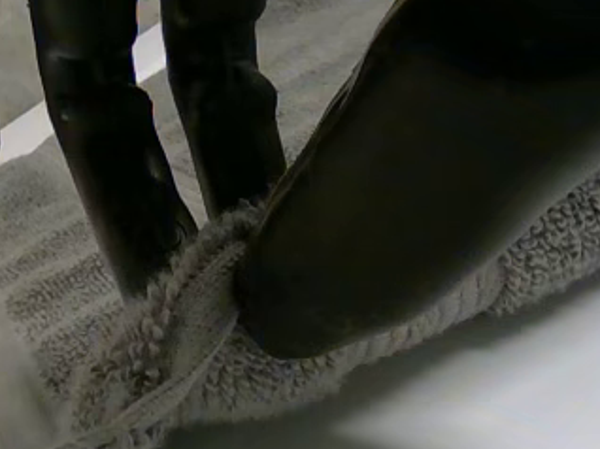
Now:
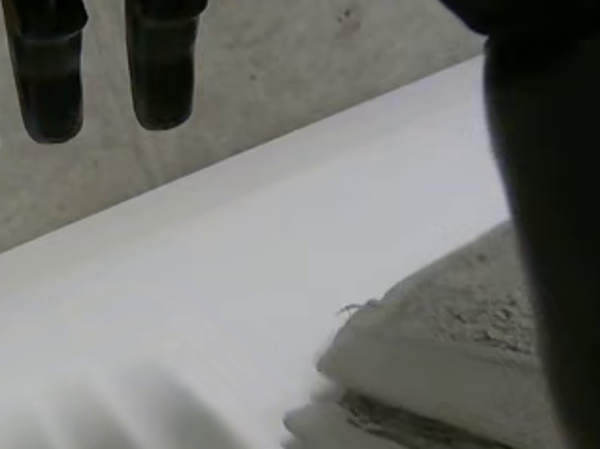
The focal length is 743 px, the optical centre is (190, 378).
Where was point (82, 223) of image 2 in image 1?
out of view
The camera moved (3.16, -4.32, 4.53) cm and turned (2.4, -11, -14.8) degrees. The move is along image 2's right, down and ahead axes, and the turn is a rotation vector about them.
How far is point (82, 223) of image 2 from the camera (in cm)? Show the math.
In image 1: out of view, so can't triangulate
Depth ≈ 59.1 cm
